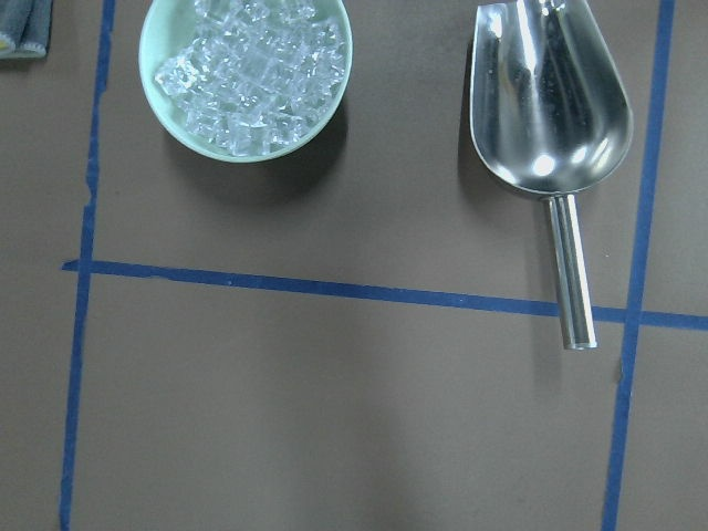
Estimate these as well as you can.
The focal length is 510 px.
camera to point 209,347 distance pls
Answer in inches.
~15 in
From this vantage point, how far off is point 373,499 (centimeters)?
~37 cm
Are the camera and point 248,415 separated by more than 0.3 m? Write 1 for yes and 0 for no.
1
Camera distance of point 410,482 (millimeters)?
~372 mm
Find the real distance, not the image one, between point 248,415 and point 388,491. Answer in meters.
~0.12 m
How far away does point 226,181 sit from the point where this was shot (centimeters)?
~38 cm
